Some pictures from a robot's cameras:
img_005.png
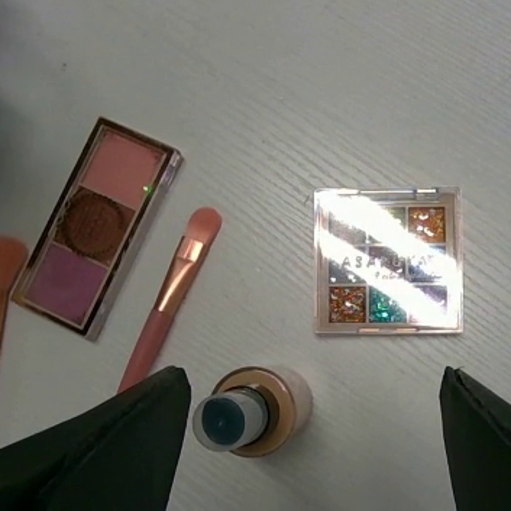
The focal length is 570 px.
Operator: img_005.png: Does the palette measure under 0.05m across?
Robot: no
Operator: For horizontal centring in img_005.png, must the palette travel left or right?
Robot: left
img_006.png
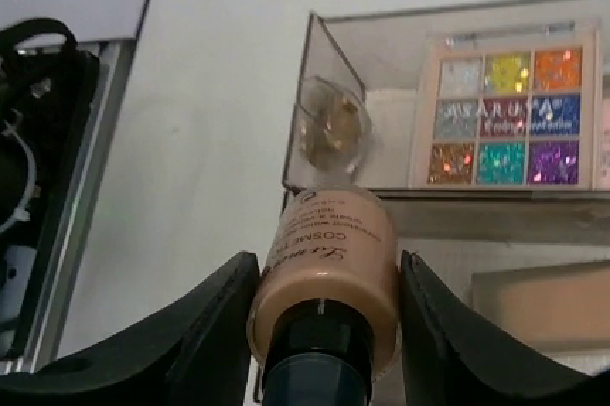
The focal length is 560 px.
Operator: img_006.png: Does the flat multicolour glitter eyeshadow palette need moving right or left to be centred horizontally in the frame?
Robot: left
